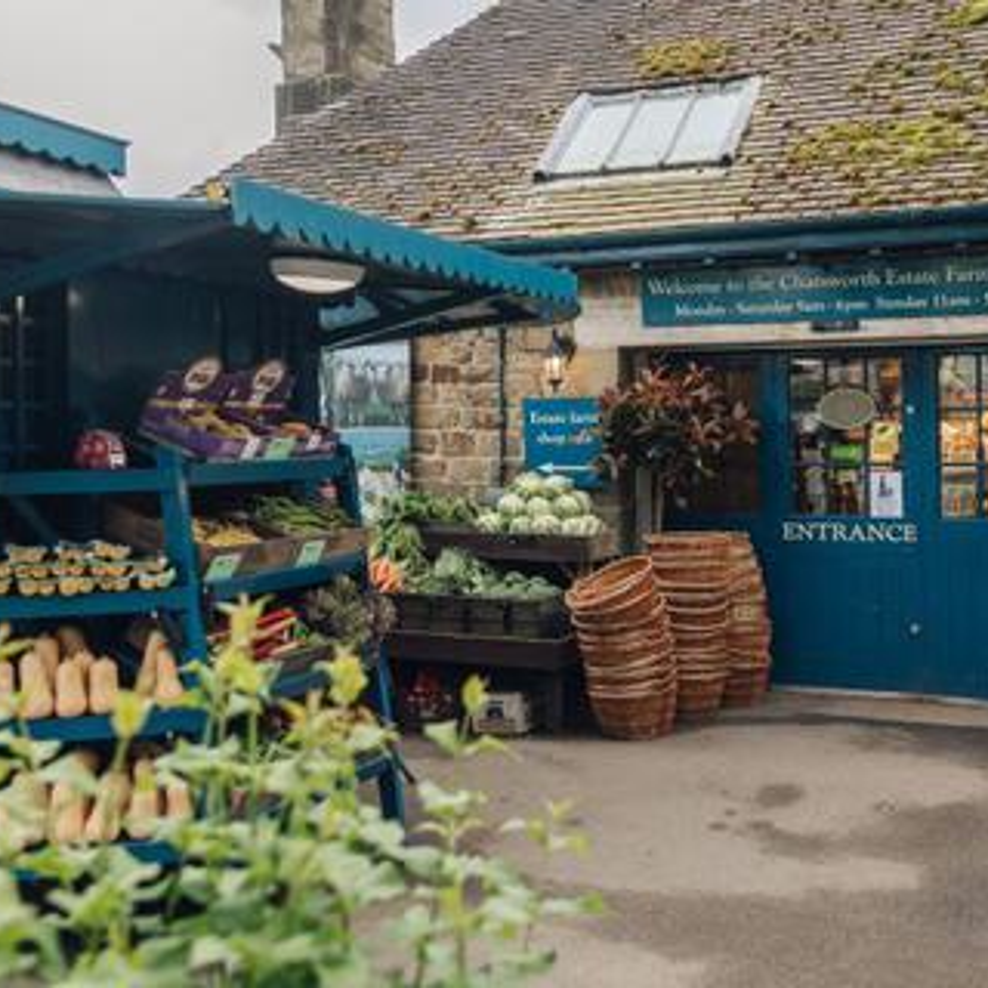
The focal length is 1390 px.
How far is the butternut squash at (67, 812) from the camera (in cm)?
450.4
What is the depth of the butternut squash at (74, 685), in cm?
485.2
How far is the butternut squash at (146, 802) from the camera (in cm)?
161.1
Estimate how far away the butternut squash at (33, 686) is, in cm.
480.5
